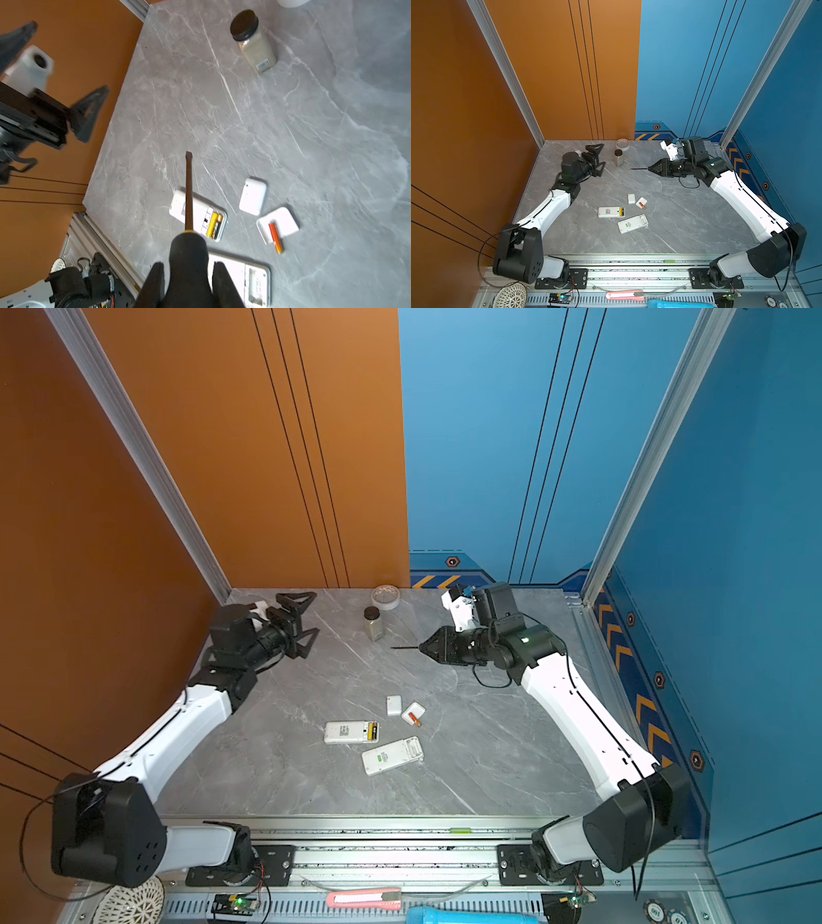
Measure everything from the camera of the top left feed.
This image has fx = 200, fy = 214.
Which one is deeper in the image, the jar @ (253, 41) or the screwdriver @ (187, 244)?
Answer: The jar
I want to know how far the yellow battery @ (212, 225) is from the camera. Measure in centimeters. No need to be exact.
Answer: 38 cm
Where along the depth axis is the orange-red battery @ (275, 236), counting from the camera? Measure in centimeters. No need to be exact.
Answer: 32 cm
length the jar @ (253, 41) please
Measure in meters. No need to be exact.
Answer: 0.11 m
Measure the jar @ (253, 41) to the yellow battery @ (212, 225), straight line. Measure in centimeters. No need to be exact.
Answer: 31 cm
